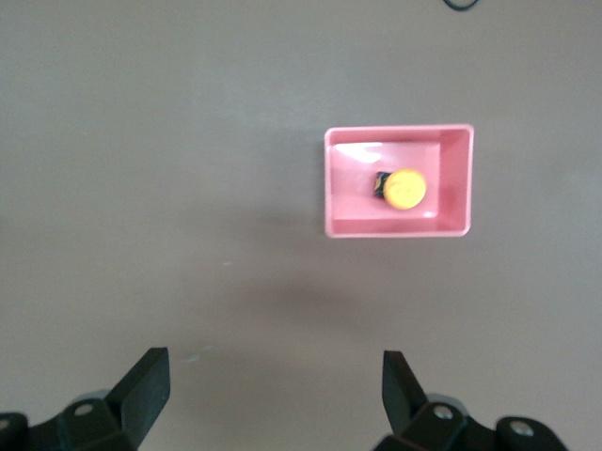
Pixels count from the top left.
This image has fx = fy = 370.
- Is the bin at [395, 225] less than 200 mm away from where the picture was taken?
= No.
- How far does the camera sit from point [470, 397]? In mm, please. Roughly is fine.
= 469
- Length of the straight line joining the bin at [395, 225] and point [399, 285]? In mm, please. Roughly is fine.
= 86
